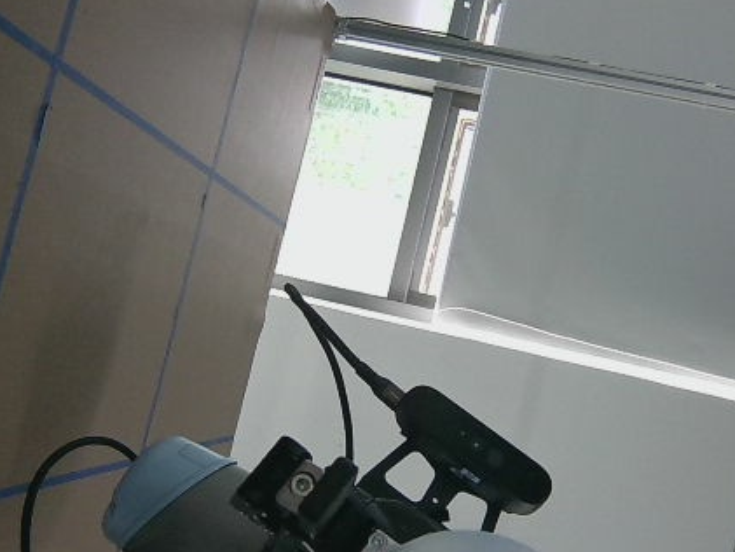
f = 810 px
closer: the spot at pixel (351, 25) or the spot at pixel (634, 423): the spot at pixel (351, 25)
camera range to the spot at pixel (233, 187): 1.21 meters
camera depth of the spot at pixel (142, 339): 1.03 meters
